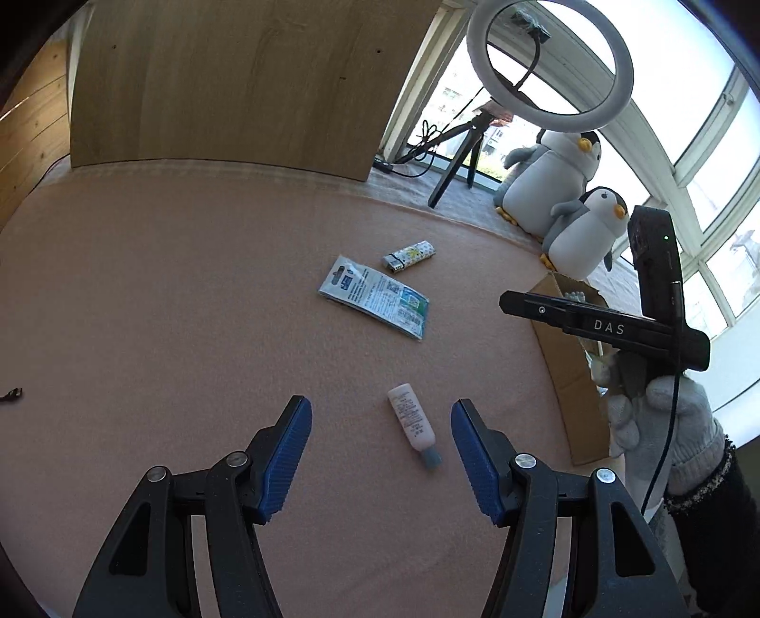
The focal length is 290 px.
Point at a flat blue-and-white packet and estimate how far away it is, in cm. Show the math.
Location: (375, 295)
Opposite edges: (328, 273), (426, 318)
Span in pixels = sqrt((426 - 328)**2 + (318 - 273)**2) = 108 px
Real span ~ 11.0 cm
Depth = focal length * real span / span in pixels = 290 * 11.0 / 108 = 29.5 cm
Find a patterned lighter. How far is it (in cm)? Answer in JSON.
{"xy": [408, 255], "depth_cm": 33.7}
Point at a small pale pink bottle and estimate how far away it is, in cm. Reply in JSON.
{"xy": [413, 425], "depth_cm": 21.9}
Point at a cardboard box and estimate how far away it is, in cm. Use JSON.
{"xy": [565, 352], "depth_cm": 31.2}
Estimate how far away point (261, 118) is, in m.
0.31
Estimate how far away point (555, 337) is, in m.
0.33
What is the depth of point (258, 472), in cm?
6.9
